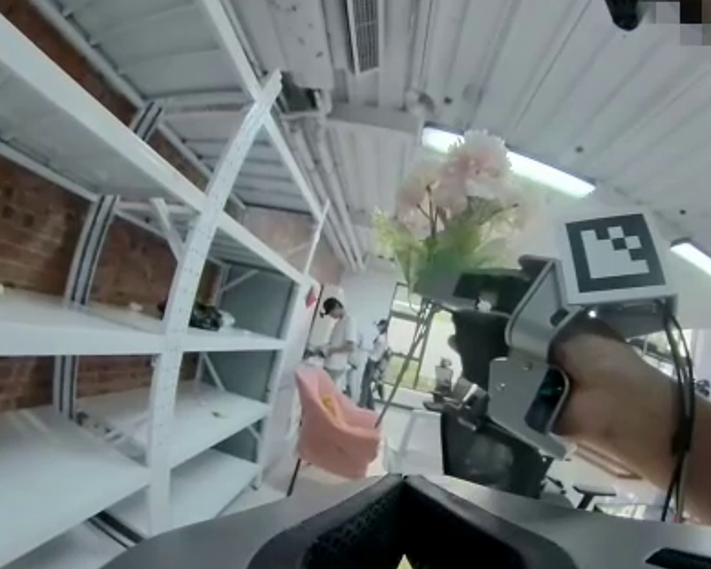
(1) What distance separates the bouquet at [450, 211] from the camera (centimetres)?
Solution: Around 23.4cm.
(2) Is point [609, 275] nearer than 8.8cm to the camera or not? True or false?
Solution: false
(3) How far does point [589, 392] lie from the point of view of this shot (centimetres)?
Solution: Around 12.2cm.
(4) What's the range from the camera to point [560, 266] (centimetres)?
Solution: Somewhere near 14.4cm.
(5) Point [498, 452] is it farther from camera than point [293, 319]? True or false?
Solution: false
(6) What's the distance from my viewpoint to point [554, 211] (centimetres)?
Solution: I'd estimate 238.5cm.
